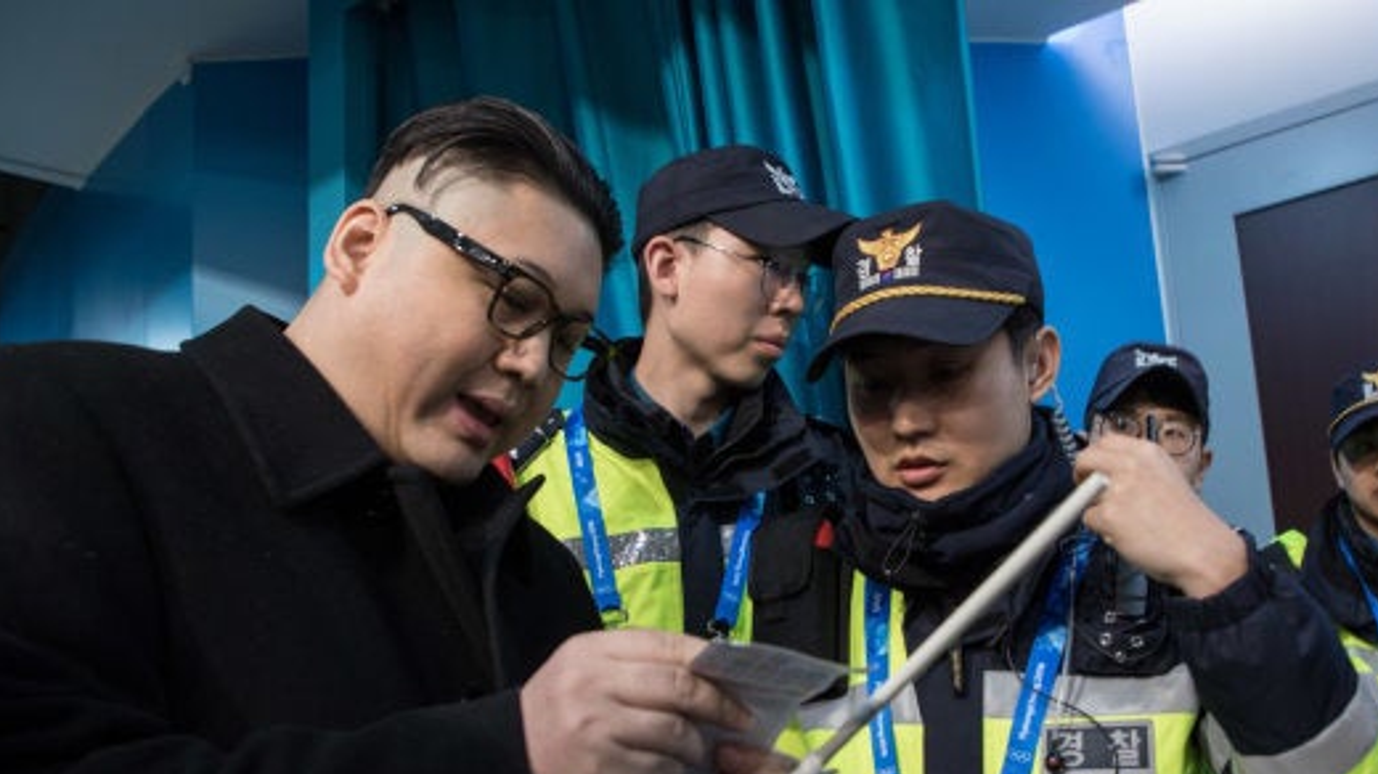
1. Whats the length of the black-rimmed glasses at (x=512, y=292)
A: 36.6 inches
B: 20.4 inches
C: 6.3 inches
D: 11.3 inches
C
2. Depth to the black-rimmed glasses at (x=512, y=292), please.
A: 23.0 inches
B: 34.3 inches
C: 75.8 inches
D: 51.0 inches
B
